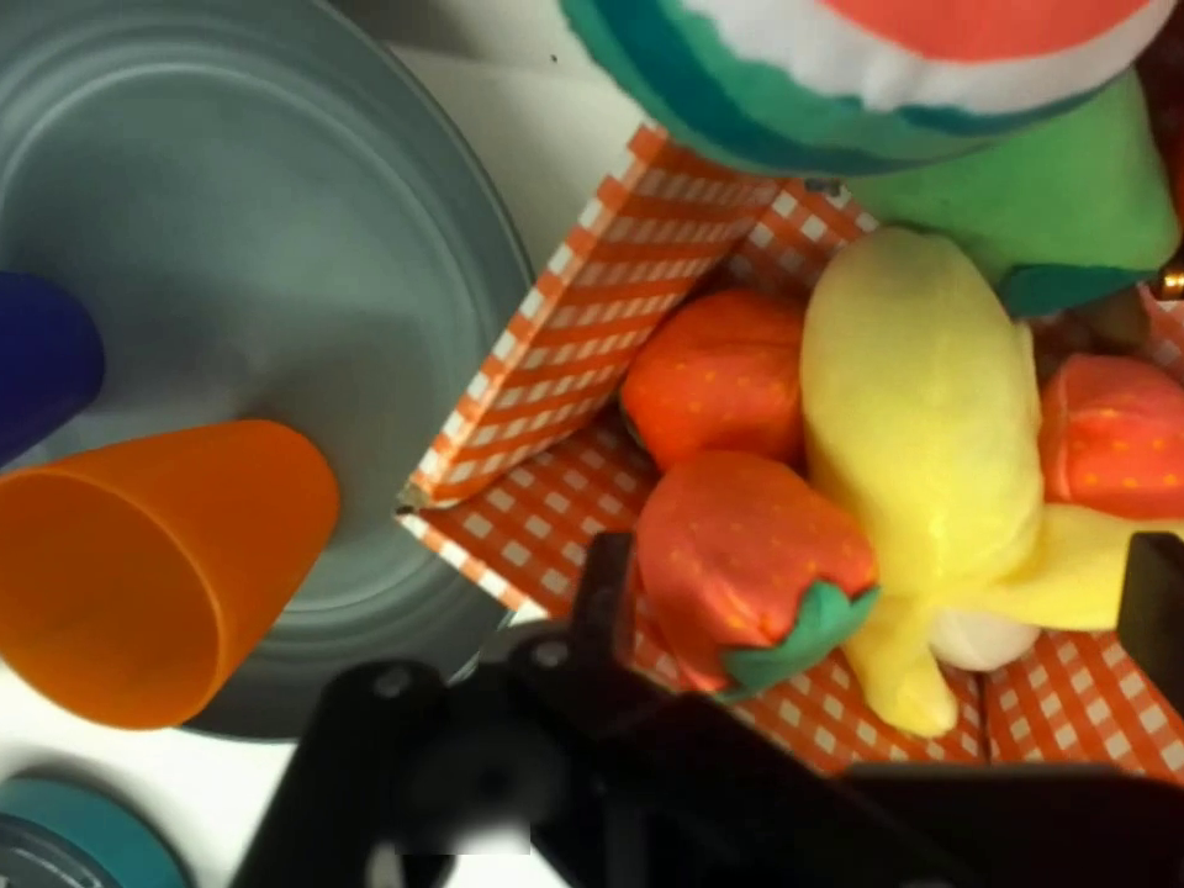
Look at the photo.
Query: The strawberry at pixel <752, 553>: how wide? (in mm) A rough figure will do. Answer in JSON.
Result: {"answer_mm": 48}
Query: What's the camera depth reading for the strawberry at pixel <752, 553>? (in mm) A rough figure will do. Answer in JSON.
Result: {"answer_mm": 184}
